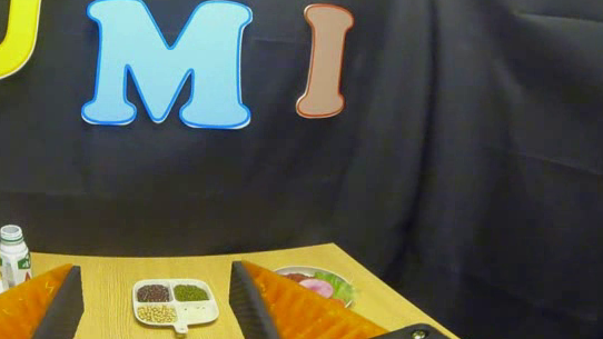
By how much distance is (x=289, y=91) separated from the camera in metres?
0.809

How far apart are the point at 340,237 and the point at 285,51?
23.18 inches

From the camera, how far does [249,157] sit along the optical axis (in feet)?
2.666

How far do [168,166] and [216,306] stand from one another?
0.346 meters

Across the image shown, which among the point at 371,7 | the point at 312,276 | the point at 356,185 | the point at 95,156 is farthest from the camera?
the point at 356,185

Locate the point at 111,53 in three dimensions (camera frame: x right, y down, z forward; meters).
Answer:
(-0.352, -0.256, 0.594)

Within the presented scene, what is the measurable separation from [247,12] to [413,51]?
454 millimetres

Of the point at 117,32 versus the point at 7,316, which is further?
the point at 117,32

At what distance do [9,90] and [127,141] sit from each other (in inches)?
10.70

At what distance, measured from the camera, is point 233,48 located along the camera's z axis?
0.712 meters

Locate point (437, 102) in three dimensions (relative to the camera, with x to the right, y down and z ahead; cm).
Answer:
(37.1, -17.8, 90.4)

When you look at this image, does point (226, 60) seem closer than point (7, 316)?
No

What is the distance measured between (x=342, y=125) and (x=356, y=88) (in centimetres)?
11.1

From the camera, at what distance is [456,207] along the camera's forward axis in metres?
0.832

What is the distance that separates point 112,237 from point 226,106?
416 mm

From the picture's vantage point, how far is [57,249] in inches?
25.84

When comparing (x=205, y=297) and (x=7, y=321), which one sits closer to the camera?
(x=7, y=321)

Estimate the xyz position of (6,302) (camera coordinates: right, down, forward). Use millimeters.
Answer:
(-88, 56, 83)

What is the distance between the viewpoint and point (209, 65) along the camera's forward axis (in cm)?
69.8

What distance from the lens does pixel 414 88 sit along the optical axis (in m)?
0.907

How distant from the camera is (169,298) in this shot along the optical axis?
0.596 m

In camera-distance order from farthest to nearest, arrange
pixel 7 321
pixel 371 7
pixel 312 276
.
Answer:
1. pixel 371 7
2. pixel 312 276
3. pixel 7 321

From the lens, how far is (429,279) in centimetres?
87.6
